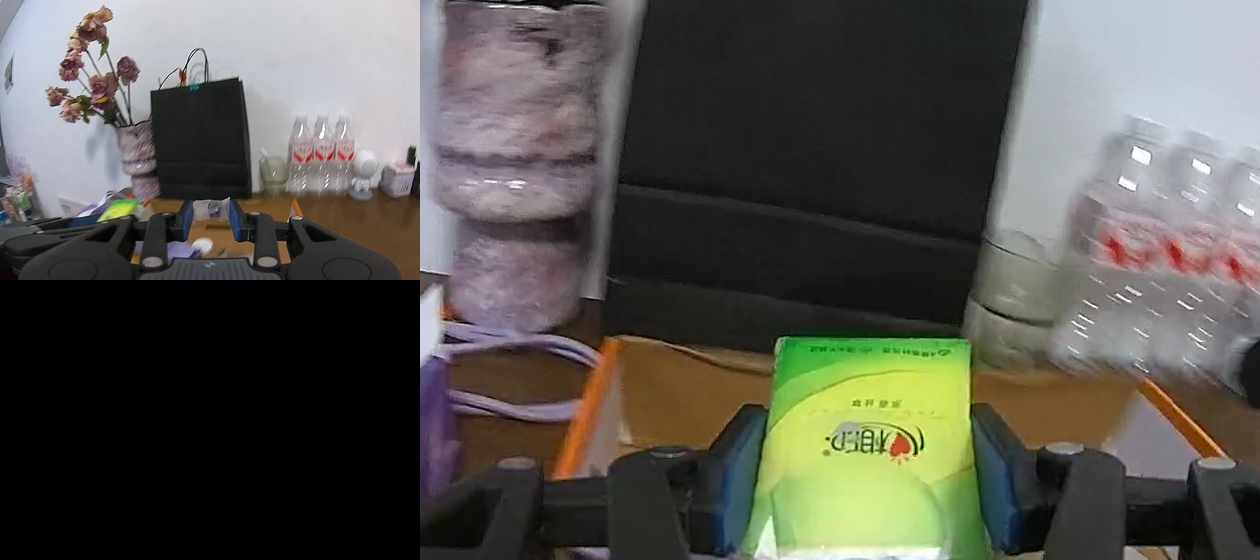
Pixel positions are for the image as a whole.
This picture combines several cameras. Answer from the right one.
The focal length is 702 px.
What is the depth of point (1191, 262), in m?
0.560
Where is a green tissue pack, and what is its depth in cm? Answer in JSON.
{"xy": [869, 445], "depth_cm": 14.1}
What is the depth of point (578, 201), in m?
0.466
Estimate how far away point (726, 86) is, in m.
0.439
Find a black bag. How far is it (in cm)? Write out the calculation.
Pixel: (826, 127)
Endpoints: (625, 107), (1000, 170)
Span in the image = √((1000 - 625)² + (170 - 107)²) = 380 px
Physical span ≈ 25.0 cm
Distance from the camera = focal length · physical span / span in the image = 702 · 25.0 / 380 = 46.2 cm
